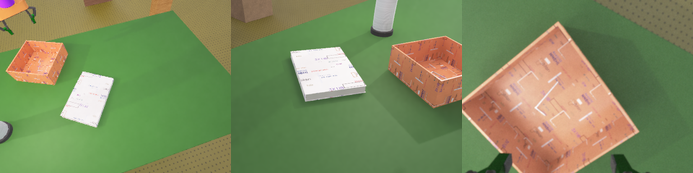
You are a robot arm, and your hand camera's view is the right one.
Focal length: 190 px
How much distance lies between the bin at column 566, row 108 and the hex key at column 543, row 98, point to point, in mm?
I'd say 49 mm.

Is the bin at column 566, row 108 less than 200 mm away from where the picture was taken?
no

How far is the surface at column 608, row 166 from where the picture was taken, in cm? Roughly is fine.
I'd say 42 cm.

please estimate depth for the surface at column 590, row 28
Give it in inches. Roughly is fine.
Roughly 14 in.

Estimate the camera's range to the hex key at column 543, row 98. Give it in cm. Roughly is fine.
Roughly 38 cm from the viewpoint.

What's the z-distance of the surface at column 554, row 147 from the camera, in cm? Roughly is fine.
Around 41 cm.

